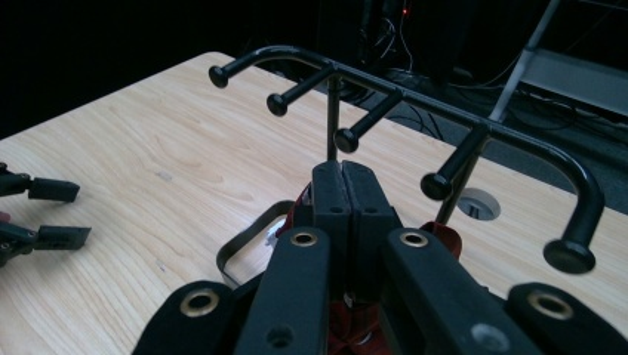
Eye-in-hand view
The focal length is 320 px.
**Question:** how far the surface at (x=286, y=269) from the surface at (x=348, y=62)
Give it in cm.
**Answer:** Around 172.8cm.

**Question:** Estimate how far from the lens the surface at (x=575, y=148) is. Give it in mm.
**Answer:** Around 1438mm.

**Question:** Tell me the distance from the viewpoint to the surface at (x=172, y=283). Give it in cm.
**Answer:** Around 29.1cm.

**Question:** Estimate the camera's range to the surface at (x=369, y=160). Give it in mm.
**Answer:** Around 413mm.

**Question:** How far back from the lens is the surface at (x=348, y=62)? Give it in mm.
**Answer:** Around 1665mm.

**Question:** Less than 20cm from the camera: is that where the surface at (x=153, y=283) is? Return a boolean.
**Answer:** False

